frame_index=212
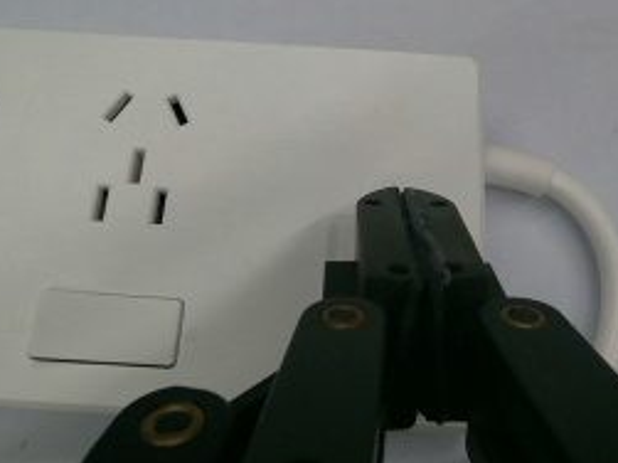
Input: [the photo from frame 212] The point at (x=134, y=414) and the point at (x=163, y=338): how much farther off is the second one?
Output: approx. 4.7 cm
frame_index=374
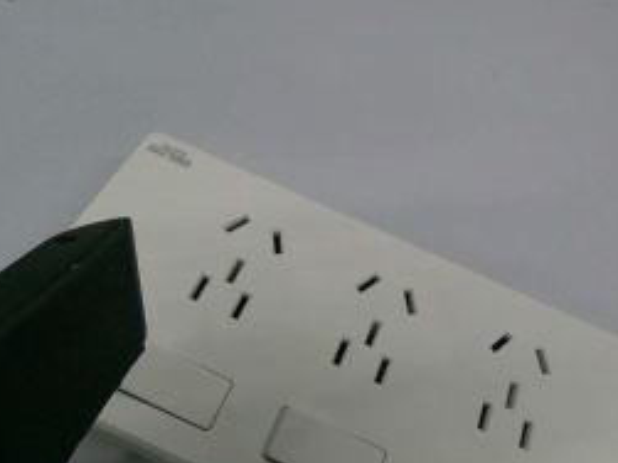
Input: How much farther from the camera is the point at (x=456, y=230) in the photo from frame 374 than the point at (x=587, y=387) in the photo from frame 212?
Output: 14.7 cm
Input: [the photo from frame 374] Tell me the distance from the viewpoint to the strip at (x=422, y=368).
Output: approx. 15.1 cm
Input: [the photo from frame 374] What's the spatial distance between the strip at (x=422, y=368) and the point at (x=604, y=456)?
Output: approx. 5.7 cm
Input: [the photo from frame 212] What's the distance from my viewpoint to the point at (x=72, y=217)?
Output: approx. 12.0 cm
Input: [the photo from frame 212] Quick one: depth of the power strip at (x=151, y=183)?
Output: approx. 12.1 cm
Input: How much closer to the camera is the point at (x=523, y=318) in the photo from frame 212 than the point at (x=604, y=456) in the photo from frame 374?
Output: 7.1 cm
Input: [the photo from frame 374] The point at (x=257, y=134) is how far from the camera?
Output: approx. 21.9 cm
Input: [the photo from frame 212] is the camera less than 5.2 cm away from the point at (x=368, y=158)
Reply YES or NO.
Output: NO
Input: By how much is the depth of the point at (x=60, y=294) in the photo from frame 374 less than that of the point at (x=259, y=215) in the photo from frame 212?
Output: 4.5 cm
